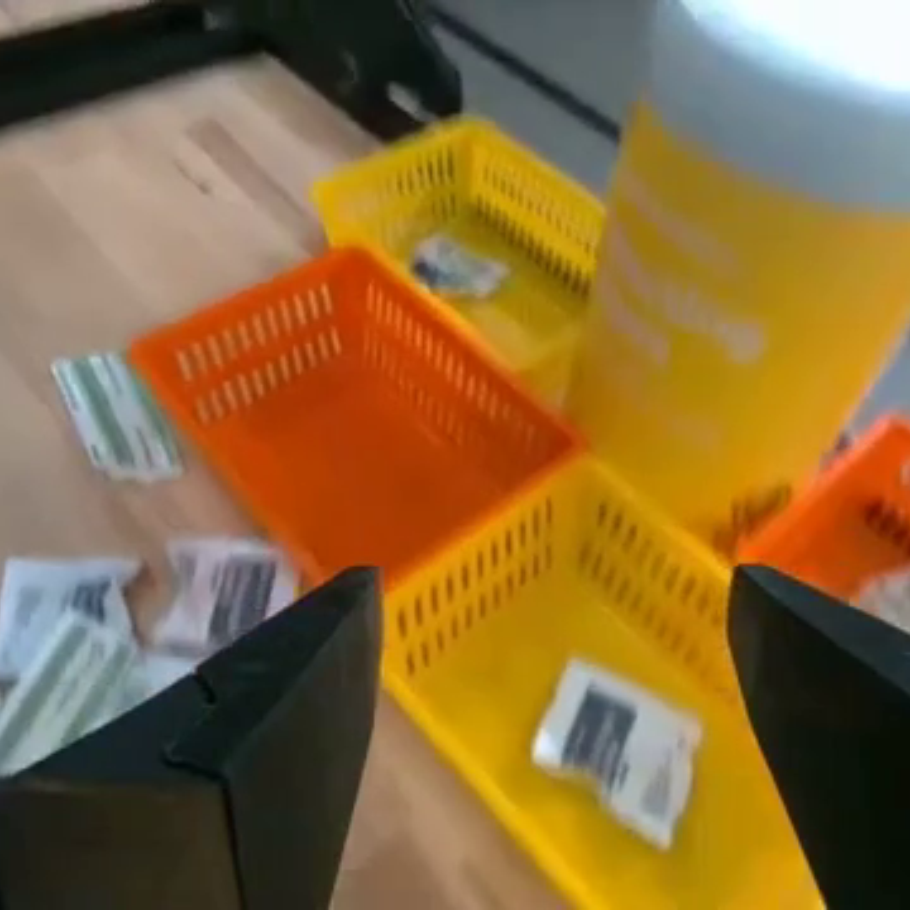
**Scanning the photo from its right edge to its left, does the centre come before or after the small white sachet at pixel (x=618, y=741)?**
After.

**After exchanging the two side halves of this picture, would the left half contain the small white sachet at pixel (x=618, y=741)?**
Yes.

